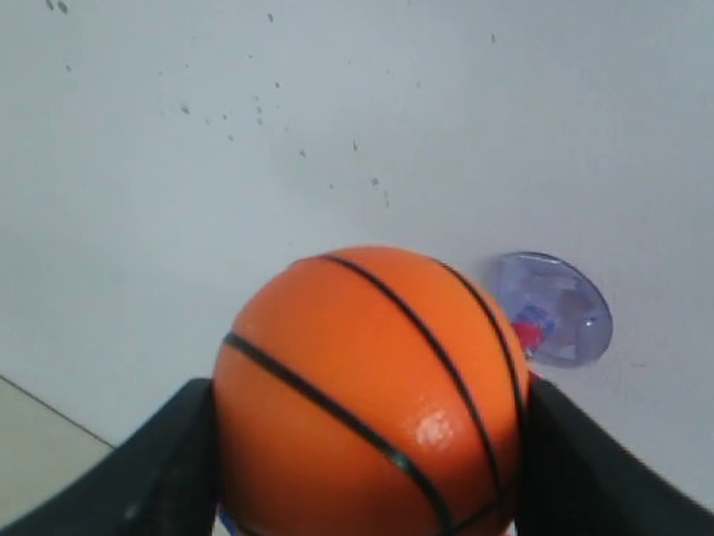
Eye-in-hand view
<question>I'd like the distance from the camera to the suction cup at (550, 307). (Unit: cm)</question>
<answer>Close to 21.8 cm.</answer>
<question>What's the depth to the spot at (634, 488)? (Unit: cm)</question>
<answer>The depth is 8.4 cm.</answer>
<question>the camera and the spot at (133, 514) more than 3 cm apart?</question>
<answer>Yes</answer>
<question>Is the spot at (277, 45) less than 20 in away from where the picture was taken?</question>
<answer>Yes</answer>
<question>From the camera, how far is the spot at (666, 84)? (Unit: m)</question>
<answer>I'd estimate 0.167 m.</answer>
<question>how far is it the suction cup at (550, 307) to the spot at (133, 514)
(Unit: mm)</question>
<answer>I get 165 mm.</answer>
